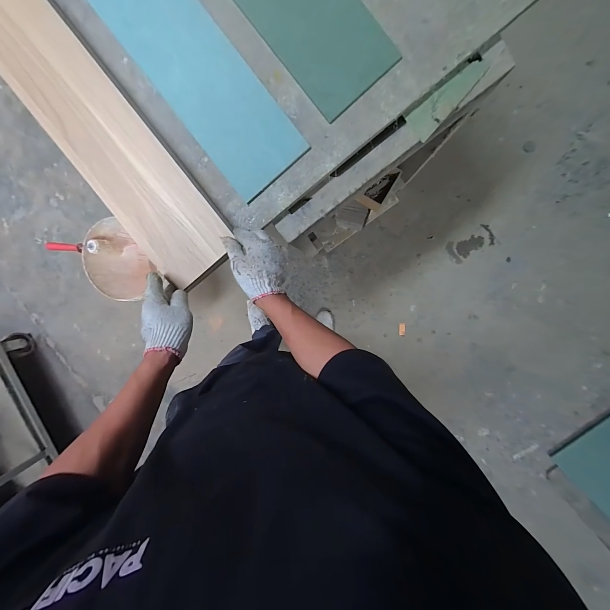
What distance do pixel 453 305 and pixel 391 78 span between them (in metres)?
1.012

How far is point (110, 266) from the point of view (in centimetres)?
104.6

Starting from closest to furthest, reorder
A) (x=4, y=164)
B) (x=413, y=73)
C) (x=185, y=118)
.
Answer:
(x=413, y=73) → (x=185, y=118) → (x=4, y=164)

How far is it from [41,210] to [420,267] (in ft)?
6.110

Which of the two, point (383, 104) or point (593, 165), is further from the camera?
point (593, 165)

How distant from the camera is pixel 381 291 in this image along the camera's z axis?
1.233m

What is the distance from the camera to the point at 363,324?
4.142 ft

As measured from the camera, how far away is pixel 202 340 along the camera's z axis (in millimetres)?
1360

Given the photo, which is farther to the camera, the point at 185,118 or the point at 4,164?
the point at 4,164

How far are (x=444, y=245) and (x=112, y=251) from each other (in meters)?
1.370

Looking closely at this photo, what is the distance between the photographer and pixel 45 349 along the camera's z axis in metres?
1.430

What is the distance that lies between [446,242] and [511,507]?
1457 millimetres

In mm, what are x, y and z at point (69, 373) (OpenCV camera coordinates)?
(-1260, 367, 1438)

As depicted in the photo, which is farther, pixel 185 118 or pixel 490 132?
pixel 490 132

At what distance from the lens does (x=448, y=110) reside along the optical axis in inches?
18.13

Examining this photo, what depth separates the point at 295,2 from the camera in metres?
0.465

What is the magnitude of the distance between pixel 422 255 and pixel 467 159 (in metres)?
0.437

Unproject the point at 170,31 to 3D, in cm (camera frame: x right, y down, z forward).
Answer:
(-24.4, -49.5, 48.7)

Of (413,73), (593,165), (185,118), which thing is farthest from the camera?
(593,165)

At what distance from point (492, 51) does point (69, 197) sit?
174.4 centimetres

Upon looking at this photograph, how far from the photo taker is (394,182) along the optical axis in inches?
38.29

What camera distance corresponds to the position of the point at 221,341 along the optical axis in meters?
1.365

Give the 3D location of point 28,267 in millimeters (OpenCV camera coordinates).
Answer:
(-1461, -198, 1417)
